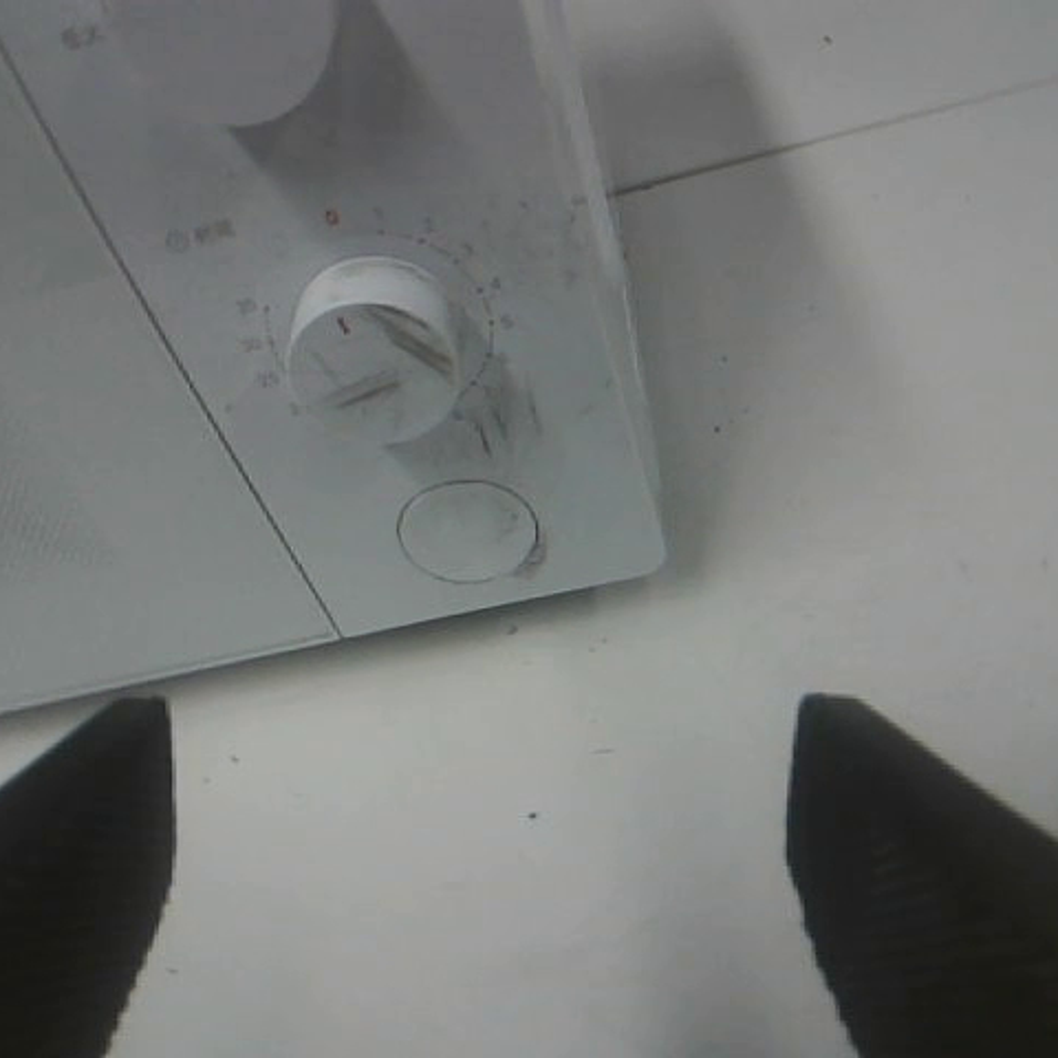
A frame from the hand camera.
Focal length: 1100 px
What gripper opening do I need for the round button at pixel [468, 530]?
Answer: Maybe 3.6cm.
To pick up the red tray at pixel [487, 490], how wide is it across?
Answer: I can't tell, because I don't see any red tray.
